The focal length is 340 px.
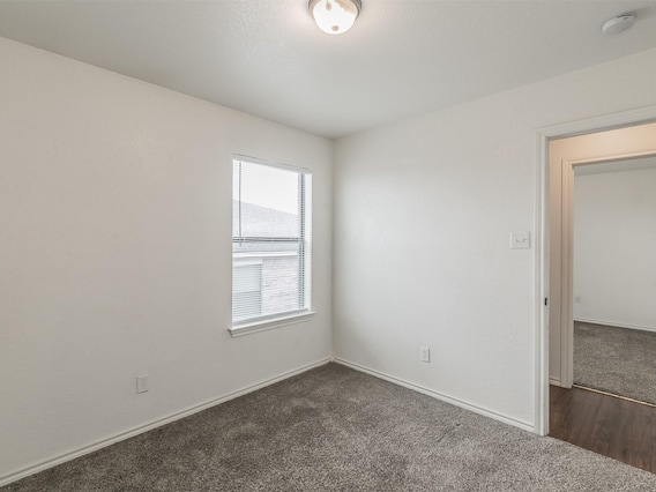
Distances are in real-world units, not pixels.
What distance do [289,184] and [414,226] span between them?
133cm

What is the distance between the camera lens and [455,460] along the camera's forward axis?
2080 mm

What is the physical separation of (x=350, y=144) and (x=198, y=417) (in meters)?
2.88

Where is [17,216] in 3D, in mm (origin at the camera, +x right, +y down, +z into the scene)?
(-1776, -169, 1961)

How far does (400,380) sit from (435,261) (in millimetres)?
1200

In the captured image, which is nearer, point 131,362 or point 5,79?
point 5,79

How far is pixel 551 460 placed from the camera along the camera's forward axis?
6.77 ft

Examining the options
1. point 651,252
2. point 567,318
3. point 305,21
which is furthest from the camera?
point 651,252

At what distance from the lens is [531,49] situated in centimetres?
195

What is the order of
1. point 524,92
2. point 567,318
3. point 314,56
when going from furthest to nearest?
point 567,318, point 524,92, point 314,56

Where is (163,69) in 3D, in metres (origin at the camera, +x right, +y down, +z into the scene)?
(-1.08, -1.16, 2.24)

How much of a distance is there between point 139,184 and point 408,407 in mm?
2679

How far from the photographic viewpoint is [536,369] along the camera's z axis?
237cm

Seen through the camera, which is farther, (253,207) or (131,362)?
(253,207)

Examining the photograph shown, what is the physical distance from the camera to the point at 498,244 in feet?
8.40

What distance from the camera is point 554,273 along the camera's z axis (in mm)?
3147

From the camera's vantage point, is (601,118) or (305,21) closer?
(305,21)

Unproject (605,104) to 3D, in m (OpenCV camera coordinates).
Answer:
(1.75, -0.89, 2.10)

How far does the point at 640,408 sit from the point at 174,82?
14.4 ft

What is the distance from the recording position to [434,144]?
293 centimetres

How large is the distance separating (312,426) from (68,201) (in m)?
2.21

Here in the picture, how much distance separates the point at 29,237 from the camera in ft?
6.55

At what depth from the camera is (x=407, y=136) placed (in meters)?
3.12
